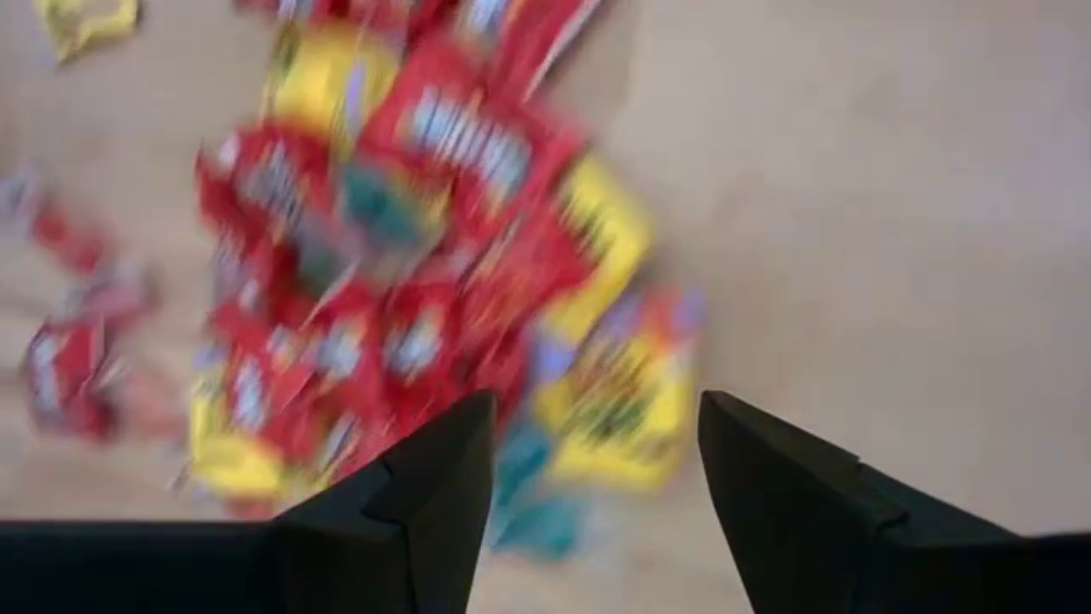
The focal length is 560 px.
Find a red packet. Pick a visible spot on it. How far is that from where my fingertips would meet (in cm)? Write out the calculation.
Where the fingertips would meet: at (603, 407), depth ≈ 10.9 cm
Red packet: at (483, 137), depth ≈ 22.9 cm
Forward = object depth - fingertip depth = 22.9 - 10.9 = 12.0 cm
Right of the fingertips ≈ -3.8 cm
Down from the fingertips ≈ -9.1 cm
Total distance = √(forward² + right² + down²) = √(12.0² + (-3.8)² + (-9.1)²) = 15.5 cm
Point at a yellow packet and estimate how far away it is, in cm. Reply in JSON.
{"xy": [334, 67], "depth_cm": 25.6}
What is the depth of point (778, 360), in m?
0.224
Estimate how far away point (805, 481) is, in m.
0.070
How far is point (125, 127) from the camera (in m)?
0.317
